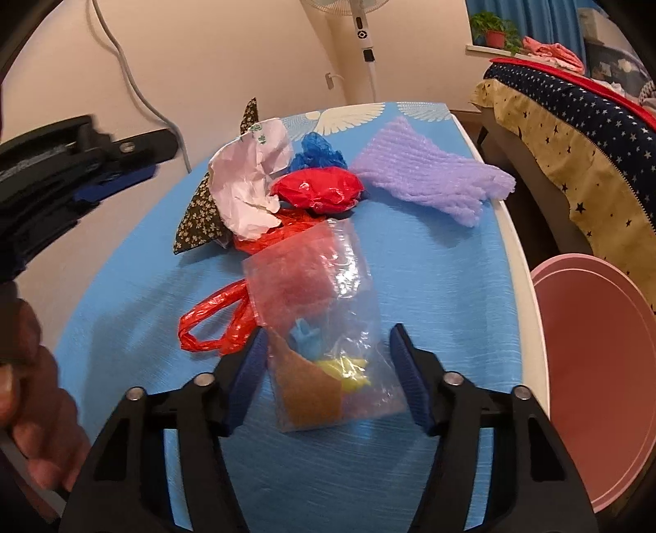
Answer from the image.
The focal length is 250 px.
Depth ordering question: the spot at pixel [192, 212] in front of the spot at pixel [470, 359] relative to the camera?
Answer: nope
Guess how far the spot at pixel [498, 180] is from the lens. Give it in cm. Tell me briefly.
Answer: 15.5 cm or so.
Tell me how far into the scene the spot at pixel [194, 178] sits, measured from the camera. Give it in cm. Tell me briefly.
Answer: Depth: 36.9 cm.
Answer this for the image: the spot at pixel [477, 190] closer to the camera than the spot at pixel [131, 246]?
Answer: yep
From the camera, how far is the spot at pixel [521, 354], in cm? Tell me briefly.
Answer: It's about 9.7 cm away.
